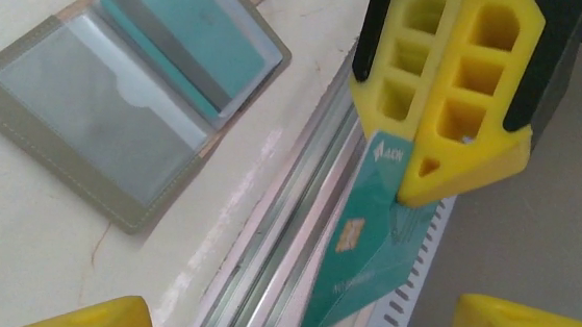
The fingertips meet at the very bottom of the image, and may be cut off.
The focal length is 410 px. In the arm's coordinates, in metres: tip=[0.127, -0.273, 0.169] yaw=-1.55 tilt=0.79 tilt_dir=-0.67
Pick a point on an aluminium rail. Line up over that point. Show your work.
Aluminium rail: pixel (257, 259)
Going straight down, the gripper lands at: (295, 314)
Error right in the picture ≈ 0.068 m (as if seen from straight overhead; perspective puts the point's pixel left of the landing spot)
Error up in the picture ≈ -0.003 m
Picture right, in the arm's axes = (cos(yaw), sin(yaw)) = (cos(-1.55), sin(-1.55)) = (0.021, -1.000)
Picture up, in the arm's axes = (-sin(yaw), cos(yaw)) = (1.000, 0.021)
Move = error right · picture right + error up · picture up = 0.068 · (0.021, -1.000) + (-0.003) · (1.000, 0.021) = (-0.002, -0.068) m
Goal = tip + move = (0.127, -0.273) + (-0.002, -0.068) = (0.125, -0.341) m
Length of the move = √((-0.002)² + (-0.068)²) = 0.068 m
Lined up to begin with (within 0.02 m)? 0.068 ≥ 0.02, so no
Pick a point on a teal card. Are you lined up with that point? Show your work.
Teal card: pixel (367, 248)
Going straight down, the gripper lands at: (295, 314)
Error right in the picture ≈ 0.022 m
Error up in the picture ≈ 0.015 m
Picture right, in the arm's axes = (cos(yaw), sin(yaw)) = (cos(-1.55), sin(-1.55)) = (0.021, -1.000)
Picture up, in the arm's axes = (-sin(yaw), cos(yaw)) = (1.000, 0.021)
Move = error right · picture right + error up · picture up = 0.022 · (0.021, -1.000) + 0.015 · (1.000, 0.021) = (0.015, -0.022) m
Goal = tip + move = (0.127, -0.273) + (0.015, -0.022) = (0.142, -0.295) m
Length of the move = √(0.015² + (-0.022)²) = 0.027 m
Lined up (within 0.02 m)? 0.027 ≥ 0.02, so no
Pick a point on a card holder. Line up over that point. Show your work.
Card holder: pixel (97, 114)
Going straight down, the gripper lands at: (295, 314)
Error right in the picture ≈ -0.029 m
Error up in the picture ≈ 0.077 m
Picture right, in the arm's axes = (cos(yaw), sin(yaw)) = (cos(-1.55), sin(-1.55)) = (0.021, -1.000)
Picture up, in the arm's axes = (-sin(yaw), cos(yaw)) = (1.000, 0.021)
Move = error right · picture right + error up · picture up = -0.029 · (0.021, -1.000) + 0.077 · (1.000, 0.021) = (0.076, 0.031) m
Goal = tip + move = (0.127, -0.273) + (0.076, 0.031) = (0.203, -0.242) m
Length of the move = √(0.076² + 0.031²) = 0.082 m
Lined up to begin with (within 0.02 m)? 0.082 ≥ 0.02, so no
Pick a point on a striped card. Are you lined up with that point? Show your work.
Striped card: pixel (184, 33)
Going straight down, the gripper lands at: (295, 314)
Error right in the picture ≈ 0.014 m (as if seen from straight overhead; perspective puts the point's pixel left of the landing spot)
Error up in the picture ≈ 0.128 m
Picture right, in the arm's axes = (cos(yaw), sin(yaw)) = (cos(-1.55), sin(-1.55)) = (0.021, -1.000)
Picture up, in the arm's axes = (-sin(yaw), cos(yaw)) = (1.000, 0.021)
Move = error right · picture right + error up · picture up = 0.014 · (0.021, -1.000) + 0.128 · (1.000, 0.021) = (0.128, -0.011) m
Goal = tip + move = (0.127, -0.273) + (0.128, -0.011) = (0.255, -0.284) m
Length of the move = √(0.128² + (-0.011)²) = 0.128 m
Lined up (within 0.02 m)? 0.128 ≥ 0.02, so no
